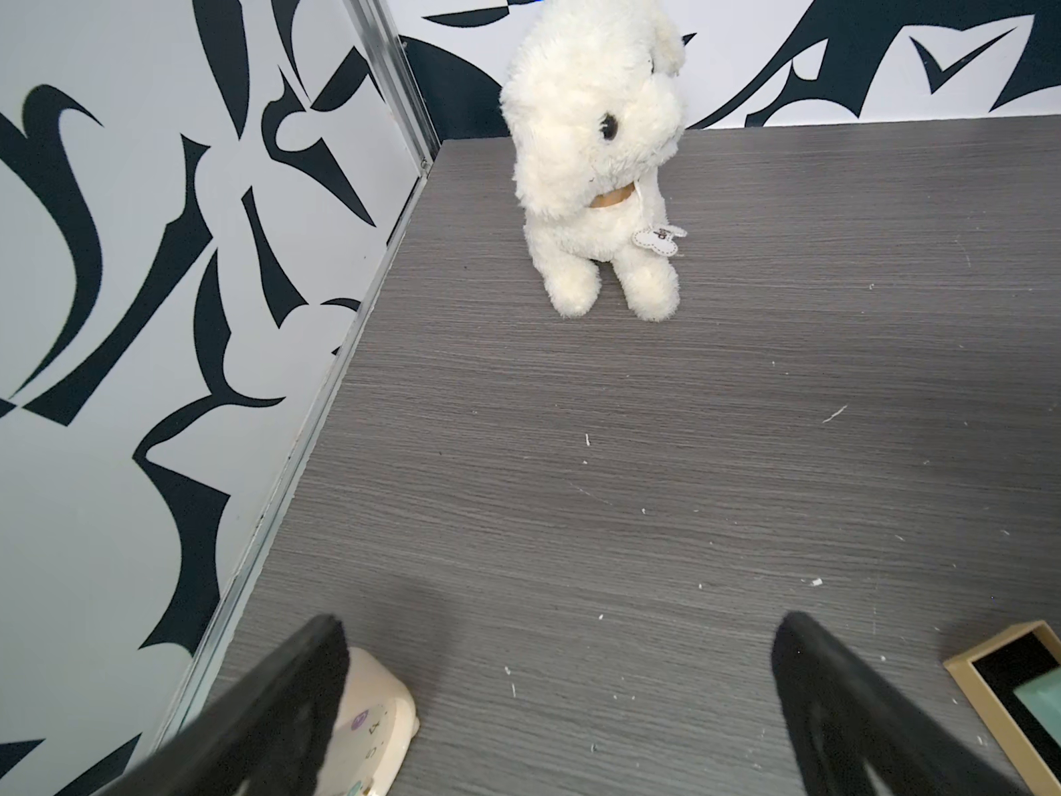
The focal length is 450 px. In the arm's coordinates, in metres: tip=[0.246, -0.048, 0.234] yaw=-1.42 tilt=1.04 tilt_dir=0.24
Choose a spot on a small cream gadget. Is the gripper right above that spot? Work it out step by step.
Small cream gadget: at (376, 724)
Going straight down, the gripper lands at: (603, 673)
Error right in the image ≈ -0.124 m
Error up in the image ≈ -0.024 m
Image right, in the arm's axes = (cos(yaw), sin(yaw)) = (cos(-1.42), sin(-1.42)) = (0.150, -0.989)
Image up, in the arm's axes = (-sin(yaw), cos(yaw)) = (0.989, 0.150)
Move = error right * image right + error up * image up = -0.124 * (0.150, -0.989) + (-0.024) * (0.989, 0.150) = (-0.042, 0.119) m
Goal = tip + move = (0.246, -0.048) + (-0.042, 0.119) = (0.204, 0.071) m
Length of the move = sqrt((-0.042)^2 + 0.119^2) = 0.126 m
Lined up (within 0.02 m)? 0.126 >= 0.02, so no
